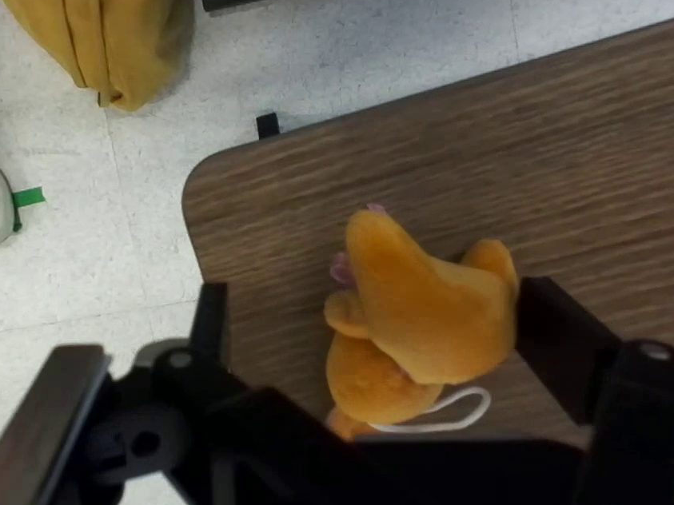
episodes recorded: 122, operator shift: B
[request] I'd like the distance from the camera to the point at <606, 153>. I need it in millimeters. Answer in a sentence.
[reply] Its depth is about 201 mm.
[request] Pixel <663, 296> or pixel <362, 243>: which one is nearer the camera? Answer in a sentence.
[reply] It's pixel <362, 243>.
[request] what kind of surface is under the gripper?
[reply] It's a dark brown wood-grain tabletop with a rounded corner.
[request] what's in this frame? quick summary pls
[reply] An orange plush toy with a white string loop sits between black gripper fingers over a brown wood-grain surface, with a pale floor behind it.
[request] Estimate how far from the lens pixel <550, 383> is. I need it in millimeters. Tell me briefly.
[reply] Somewhere near 163 mm.
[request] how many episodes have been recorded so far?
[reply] 122 episodes
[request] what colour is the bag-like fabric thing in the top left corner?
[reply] It's a mustard yellow-brown.
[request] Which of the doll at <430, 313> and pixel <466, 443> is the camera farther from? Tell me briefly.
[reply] Probably the doll at <430, 313>.
